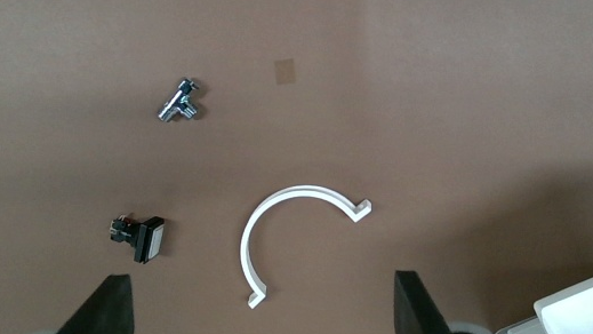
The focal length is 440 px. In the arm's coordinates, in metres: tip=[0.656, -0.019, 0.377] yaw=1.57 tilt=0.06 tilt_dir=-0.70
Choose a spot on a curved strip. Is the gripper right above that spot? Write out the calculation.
Curved strip: at (248, 239)
Going straight down, the gripper lands at: (297, 122)
Gap right in the image ~ -0.063 m
Gap up in the image ~ -0.143 m
Image right, in the arm's axes = (cos(yaw), sin(yaw)) = (cos(1.57), sin(1.57)) = (0.001, 1.000)
Image up, in the arm's axes = (-sin(yaw), cos(yaw)) = (-1.000, 0.001)
Move = gap right * image right + gap up * image up = -0.063 * (0.001, 1.000) + (-0.143) * (-1.000, 0.001) = (0.143, -0.063) m
Goal = tip + move = (0.656, -0.019) + (0.143, -0.063) = (0.799, -0.082) m
Length of the move = sqrt(0.143**2 + (-0.063)**2) = 0.156 m
Lined up (within 0.02 m)? 0.156 >= 0.02, so no
